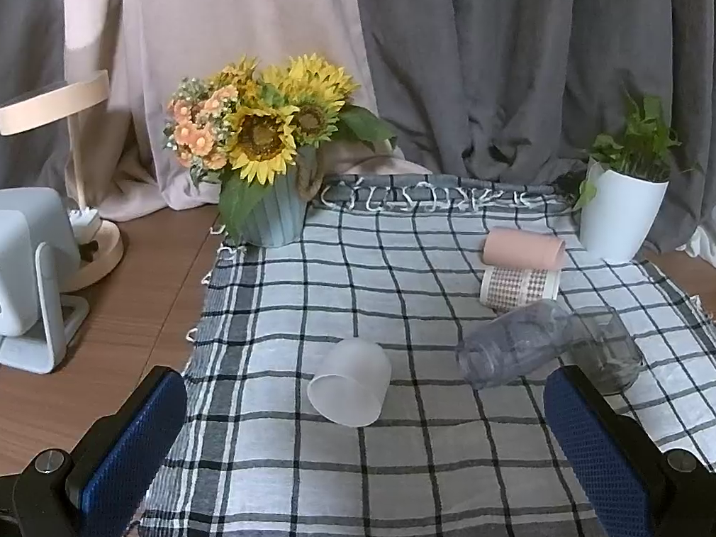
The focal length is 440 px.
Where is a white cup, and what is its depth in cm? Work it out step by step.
Location: (348, 386)
Edge pixels: (317, 371), (385, 392)
Size in the image = sqrt((385 - 317)^2 + (392 - 371)^2) = 71 px
Real size: about 6.3 cm
Depth = focal length * real size / size in the image = 440 * 6.3 / 71 = 39.0 cm
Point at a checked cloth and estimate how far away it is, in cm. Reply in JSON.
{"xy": [277, 511], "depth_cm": 30.5}
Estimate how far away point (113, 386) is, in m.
0.405
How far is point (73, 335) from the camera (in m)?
0.457
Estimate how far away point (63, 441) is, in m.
0.332
